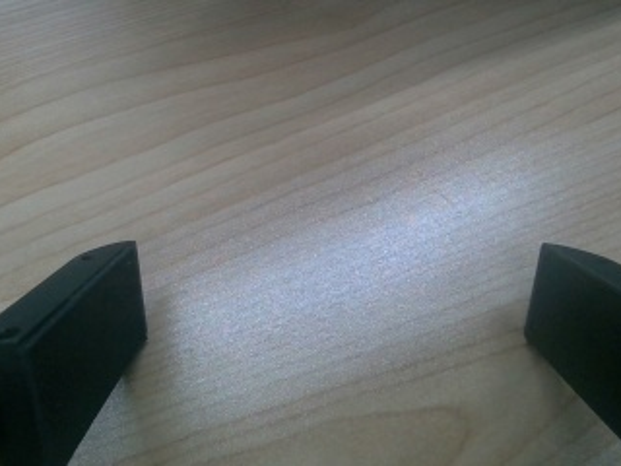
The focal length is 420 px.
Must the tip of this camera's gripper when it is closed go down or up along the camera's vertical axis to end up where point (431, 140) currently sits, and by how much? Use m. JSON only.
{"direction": "up", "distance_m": 0.042}

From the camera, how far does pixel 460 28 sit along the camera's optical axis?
0.627 ft

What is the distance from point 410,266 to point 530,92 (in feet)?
0.312

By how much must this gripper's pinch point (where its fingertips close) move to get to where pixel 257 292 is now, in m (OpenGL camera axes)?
(-0.023, -0.011, -0.018)

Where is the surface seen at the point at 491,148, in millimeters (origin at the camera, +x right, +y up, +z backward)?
(67, 31, -158)

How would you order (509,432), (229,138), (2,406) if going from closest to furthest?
(2,406), (509,432), (229,138)

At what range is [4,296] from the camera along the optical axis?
0.430 feet

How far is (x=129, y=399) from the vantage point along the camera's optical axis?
106mm

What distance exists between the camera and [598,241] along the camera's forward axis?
0.461 ft

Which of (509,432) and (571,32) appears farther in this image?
(571,32)

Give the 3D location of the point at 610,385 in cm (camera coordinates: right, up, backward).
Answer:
(5.7, -2.9, -8.1)

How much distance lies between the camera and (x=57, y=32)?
18.8 centimetres

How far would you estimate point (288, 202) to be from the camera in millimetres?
146

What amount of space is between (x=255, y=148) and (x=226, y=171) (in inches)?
0.57

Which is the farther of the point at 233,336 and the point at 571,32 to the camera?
the point at 571,32

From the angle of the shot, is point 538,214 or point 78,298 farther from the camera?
point 538,214

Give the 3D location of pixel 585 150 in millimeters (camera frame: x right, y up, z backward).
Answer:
(101, 30, -158)

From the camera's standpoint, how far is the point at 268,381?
120 mm

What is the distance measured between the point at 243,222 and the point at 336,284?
0.038 meters

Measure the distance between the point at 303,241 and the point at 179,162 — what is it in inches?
2.23

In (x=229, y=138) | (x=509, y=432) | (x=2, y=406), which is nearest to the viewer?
(x=2, y=406)

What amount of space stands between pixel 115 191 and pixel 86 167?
0.054 feet

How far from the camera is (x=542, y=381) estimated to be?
0.116 meters

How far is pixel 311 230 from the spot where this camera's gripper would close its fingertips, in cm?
3.0

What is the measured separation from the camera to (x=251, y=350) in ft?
0.406

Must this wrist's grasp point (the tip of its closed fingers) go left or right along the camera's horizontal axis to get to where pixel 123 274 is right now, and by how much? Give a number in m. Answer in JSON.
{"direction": "left", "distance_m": 0.044}

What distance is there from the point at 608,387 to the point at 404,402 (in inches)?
2.00
